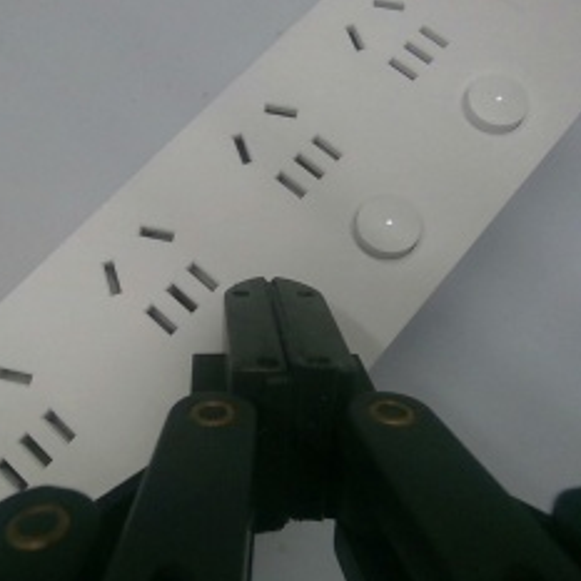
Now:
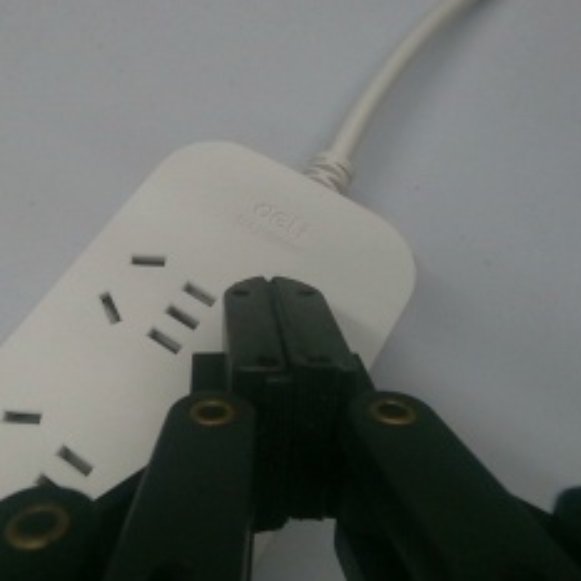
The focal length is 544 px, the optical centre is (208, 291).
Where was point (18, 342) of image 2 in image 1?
[275, 55]
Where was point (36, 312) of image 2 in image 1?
[290, 34]
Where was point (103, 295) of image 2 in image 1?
[349, 27]
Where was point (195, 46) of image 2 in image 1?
out of view
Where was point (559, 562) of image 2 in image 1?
on the gripper
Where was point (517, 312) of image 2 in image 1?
out of view
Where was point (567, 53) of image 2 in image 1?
out of view
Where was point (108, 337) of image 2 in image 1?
[354, 61]
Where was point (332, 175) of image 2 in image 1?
out of view
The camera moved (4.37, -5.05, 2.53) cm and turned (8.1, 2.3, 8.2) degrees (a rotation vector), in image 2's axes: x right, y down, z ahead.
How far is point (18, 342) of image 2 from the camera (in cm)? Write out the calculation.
Match in image 1: (275, 55)
Lens distortion: small
With the camera's turn undone = (275, 55) rotated by (-8.1, -2.3, -8.2) degrees = (223, 137)
Disparity in x = 223 - 18 = 205 px
Pixels from centre = 223 - 208 = 15 px
Depth = (focal length * move right - pixels from centre * move ahead) / disparity = (544 * 4.37 - 15 * 2.53) / 205 = (2377.28 - 37.95) / 205 = 2339.33 / 205 = 11.4 cm
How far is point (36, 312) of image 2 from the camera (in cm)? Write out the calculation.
Match in image 1: (290, 34)
Lens distortion: small
With the camera's turn undone = (290, 34) rotated by (-8.1, -2.3, -8.2) degrees = (234, 116)
Disparity in x = 234 - 36 = 198 px
Pixels from centre = 234 - 208 = 26 px
Depth = (focal length * move right - pixels from centre * move ahead) / disparity = (544 * 4.37 - 26 * 2.53) / 198 = (2377.28 - 65.78) / 198 = 2311.5 / 198 = 11.7 cm
